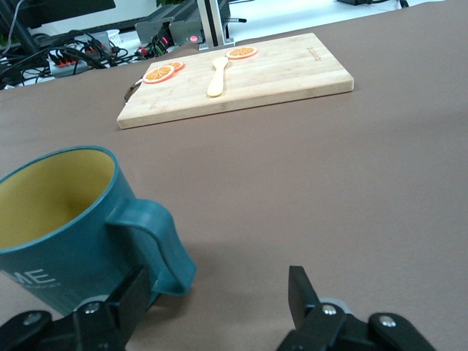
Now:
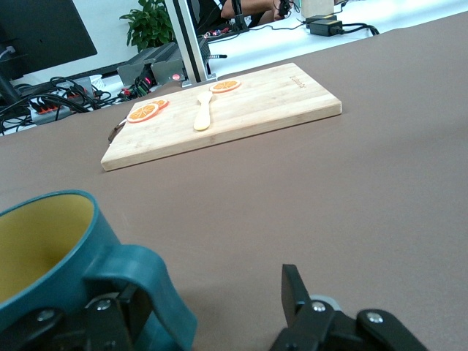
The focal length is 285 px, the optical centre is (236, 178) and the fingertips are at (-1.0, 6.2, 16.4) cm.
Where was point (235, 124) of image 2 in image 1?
[247, 93]
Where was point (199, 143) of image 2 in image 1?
[211, 109]
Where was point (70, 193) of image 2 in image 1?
[93, 147]
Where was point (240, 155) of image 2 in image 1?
[249, 124]
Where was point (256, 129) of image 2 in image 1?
[267, 99]
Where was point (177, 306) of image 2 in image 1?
[180, 253]
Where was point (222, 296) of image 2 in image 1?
[223, 251]
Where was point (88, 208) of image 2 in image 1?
[109, 164]
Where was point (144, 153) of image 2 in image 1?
[158, 114]
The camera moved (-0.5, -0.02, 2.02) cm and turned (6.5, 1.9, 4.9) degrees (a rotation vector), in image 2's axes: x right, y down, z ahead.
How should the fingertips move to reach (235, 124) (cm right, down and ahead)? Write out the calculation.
Same point in image 1: (247, 93)
Lens distortion: small
Without the rotation = (247, 93) rotated by (-6.5, -1.9, -4.9) degrees = (232, 127)
Disparity in x = 232 - 235 = -3 px, too small to triangulate
Depth by eye: about 37.8 cm
Right of the camera = (x - centre x) * depth / focal length = (235 - 236) * 37.8 / 285 = -0.1 cm
Down from the camera = (y - centre y) * depth / focal length = (124 - 178) * 37.8 / 285 = -7.2 cm
From the fingertips = (right, down, depth) - fingertips = (-0.1, -7.2, 37.8) - (-1.0, 6.2, 16.4) = (0.9, -13.4, 21.4) cm
Between the fingers? no
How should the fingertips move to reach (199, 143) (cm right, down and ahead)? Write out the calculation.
Same point in image 1: (211, 109)
Lens distortion: small
Without the rotation = (211, 109) rotated by (-6.5, -1.9, -4.9) degrees = (198, 145)
Disparity in y = 145 - 143 = 2 px, too small to triangulate
Depth by eye: about 37.7 cm
Right of the camera = (x - centre x) * depth / focal length = (199 - 236) * 37.7 / 285 = -4.9 cm
Down from the camera = (y - centre y) * depth / focal length = (143 - 178) * 37.7 / 285 = -4.6 cm
From the fingertips = (right, down, depth) - fingertips = (-4.9, -4.6, 37.7) - (-1.0, 6.2, 16.4) = (-3.9, -10.8, 21.3) cm
Between the fingers? no
